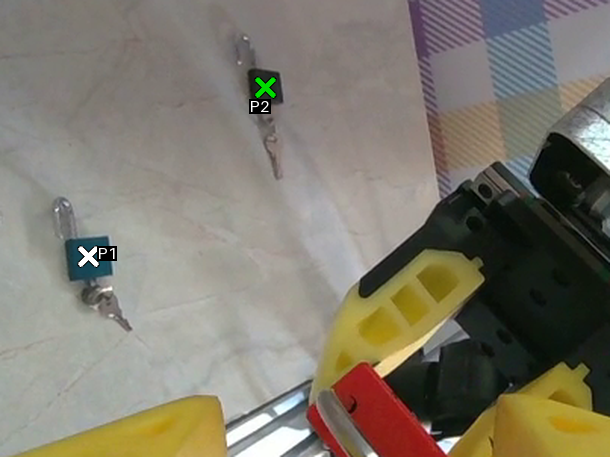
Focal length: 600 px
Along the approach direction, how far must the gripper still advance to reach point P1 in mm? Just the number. 230
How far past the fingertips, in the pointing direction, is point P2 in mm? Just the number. 433
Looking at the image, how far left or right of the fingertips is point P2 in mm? left by 73
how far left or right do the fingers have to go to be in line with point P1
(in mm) left by 154
